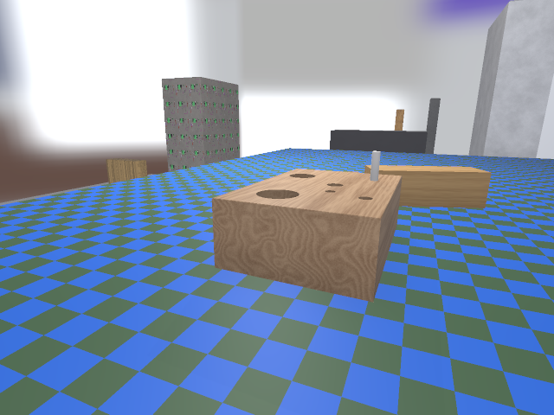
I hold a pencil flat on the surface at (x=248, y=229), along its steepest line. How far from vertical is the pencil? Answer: approx. 0°
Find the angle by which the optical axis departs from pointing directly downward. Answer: approx. 75°
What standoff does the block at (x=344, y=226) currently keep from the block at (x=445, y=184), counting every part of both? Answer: approx. 0.084 m
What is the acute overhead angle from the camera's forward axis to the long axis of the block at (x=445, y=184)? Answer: approx. 86°
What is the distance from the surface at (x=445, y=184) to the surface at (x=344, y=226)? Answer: approx. 0.318 m
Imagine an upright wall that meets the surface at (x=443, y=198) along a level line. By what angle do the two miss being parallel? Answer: approx. 0°
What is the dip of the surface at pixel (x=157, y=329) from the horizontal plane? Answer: approx. 0°
